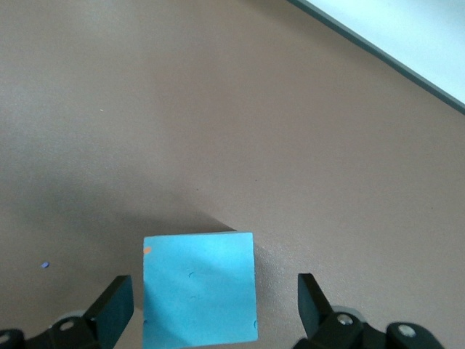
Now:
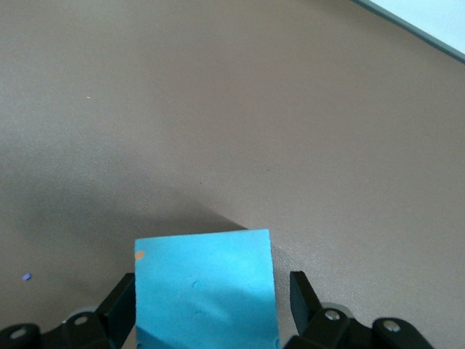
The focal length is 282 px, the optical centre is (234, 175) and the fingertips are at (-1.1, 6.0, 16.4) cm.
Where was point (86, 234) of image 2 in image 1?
[97, 230]
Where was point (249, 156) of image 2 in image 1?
[240, 167]
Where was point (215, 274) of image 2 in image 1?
[207, 267]
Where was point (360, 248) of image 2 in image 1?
[332, 250]
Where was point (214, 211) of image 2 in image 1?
[208, 214]
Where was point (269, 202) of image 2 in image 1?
[256, 208]
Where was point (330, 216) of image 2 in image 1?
[307, 222]
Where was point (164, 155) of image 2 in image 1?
[166, 164]
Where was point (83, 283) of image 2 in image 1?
[94, 272]
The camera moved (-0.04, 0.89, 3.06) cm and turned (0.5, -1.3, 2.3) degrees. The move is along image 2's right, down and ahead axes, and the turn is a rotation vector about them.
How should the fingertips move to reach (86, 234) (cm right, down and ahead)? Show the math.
Same point in image 1: (97, 230)
Lens distortion: small
Without the rotation = (97, 230) rotated by (-0.5, 1.3, -2.3) degrees = (107, 237)
Parallax in x = 107 - 86 = 21 px
Pixels from centre = 107 - 234 = -127 px
Depth = (focal length × move right - pixels from centre × move ahead) / parallax = (282 × (-0.04) - (-127) × 3.06) / 21 = (-11.28 - (-388.62)) / 21 = 377.34 / 21 = 18.0 cm
Right of the camera = (x - centre x) × depth / focal length = (86 - 234) × 18.0 / 282 = -9.4 cm
Down from the camera = (y - centre y) × depth / focal length = (234 - 175) × 18.0 / 282 = 3.8 cm
From the fingertips = (right, down, depth) - fingertips = (-9.4, 3.8, 18.0) - (-1.1, 6.0, 16.4) = (-8.3, -2.2, 1.6) cm
Between the fingers? no
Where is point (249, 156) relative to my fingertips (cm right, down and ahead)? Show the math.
Same point in image 1: (240, 167)
Lens distortion: small
Without the rotation = (240, 167) rotated by (-0.5, 1.3, -2.3) degrees = (246, 169)
Parallax in y = 169 - 156 = 13 px
Pixels from centre = 169 - 175 = -6 px
Depth = (focal length × move down - pixels from centre × move ahead) / parallax = (282 × 0.89 - (-6) × 3.06) / 13 = (250.98 - (-18.36)) / 13 = 269.34 / 13 = 20.7 cm
Right of the camera = (x - centre x) × depth / focal length = (249 - 234) × 20.7 / 282 = 1.1 cm
Down from the camera = (y - centre y) × depth / focal length = (156 - 175) × 20.7 / 282 = -1.4 cm
From the fingertips = (right, down, depth) - fingertips = (1.1, -1.4, 20.7) - (-1.1, 6.0, 16.4) = (2.2, -7.4, 4.3) cm
Between the fingers? no
